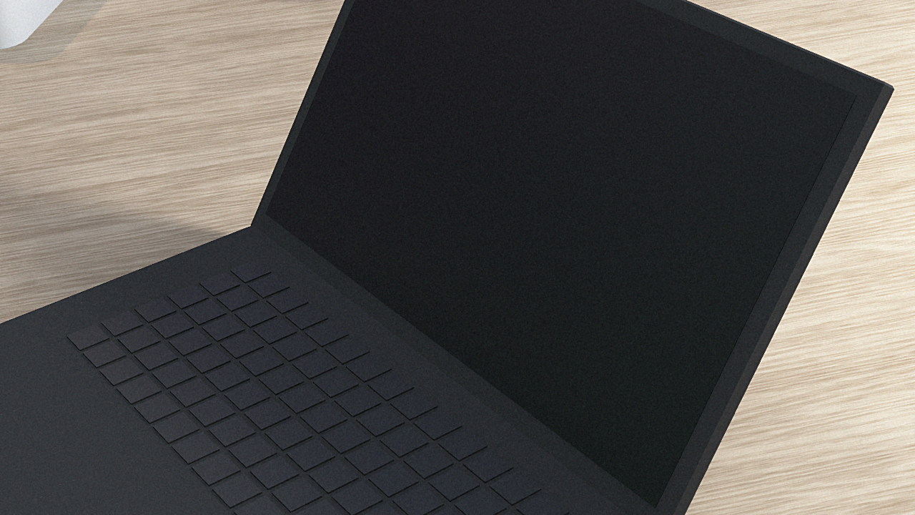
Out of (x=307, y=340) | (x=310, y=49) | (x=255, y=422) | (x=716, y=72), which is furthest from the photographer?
(x=310, y=49)

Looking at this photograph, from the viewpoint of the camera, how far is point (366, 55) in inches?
32.22

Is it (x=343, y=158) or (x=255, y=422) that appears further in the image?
(x=343, y=158)

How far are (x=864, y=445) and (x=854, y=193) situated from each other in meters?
0.231

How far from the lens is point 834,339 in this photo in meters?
0.767

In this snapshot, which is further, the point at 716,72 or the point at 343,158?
the point at 343,158

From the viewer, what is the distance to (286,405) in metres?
0.721

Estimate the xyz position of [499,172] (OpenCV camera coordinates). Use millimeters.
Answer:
(20, -41, 734)

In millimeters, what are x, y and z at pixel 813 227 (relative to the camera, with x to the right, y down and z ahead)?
(141, -12, 607)

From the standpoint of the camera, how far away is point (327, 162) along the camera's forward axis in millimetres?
826

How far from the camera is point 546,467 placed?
2.213 feet

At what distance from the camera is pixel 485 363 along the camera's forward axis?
0.719 meters

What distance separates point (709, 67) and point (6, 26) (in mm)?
635

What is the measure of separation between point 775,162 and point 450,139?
0.630 ft

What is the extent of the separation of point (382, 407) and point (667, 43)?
0.212 metres

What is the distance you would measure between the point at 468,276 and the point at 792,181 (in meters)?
0.181

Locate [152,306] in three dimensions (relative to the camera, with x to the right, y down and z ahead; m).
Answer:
(-0.159, 0.025, 0.795)

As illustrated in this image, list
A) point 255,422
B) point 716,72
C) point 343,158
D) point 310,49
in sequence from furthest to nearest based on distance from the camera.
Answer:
point 310,49 → point 343,158 → point 255,422 → point 716,72

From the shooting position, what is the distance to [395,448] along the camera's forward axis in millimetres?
689

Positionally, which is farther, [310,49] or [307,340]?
[310,49]

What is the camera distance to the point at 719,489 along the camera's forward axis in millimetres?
675

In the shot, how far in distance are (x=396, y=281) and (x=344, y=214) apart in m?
0.059

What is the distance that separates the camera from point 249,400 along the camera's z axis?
72.3 centimetres
